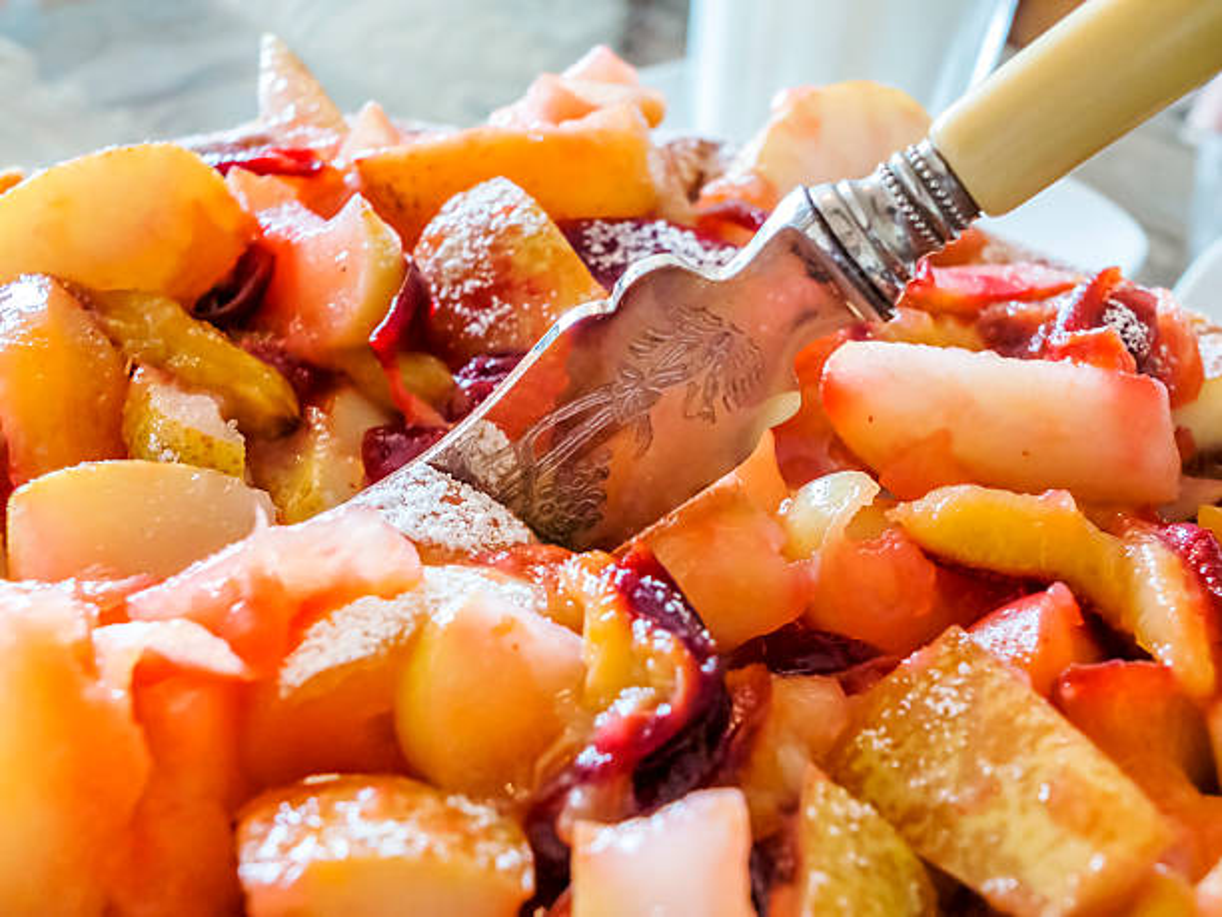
- distance between point (312, 596) and the ornate metal ferrule @ (895, 218) (m): 0.08
- distance from point (1075, 438) to the apple chunk @ (1005, 418) (m): 0.01
- depth of the ornate metal ferrule (m): 0.24
- point (1117, 26) distance to camera (m): 0.23
- the apple chunk @ (1005, 418) depth (m): 0.25
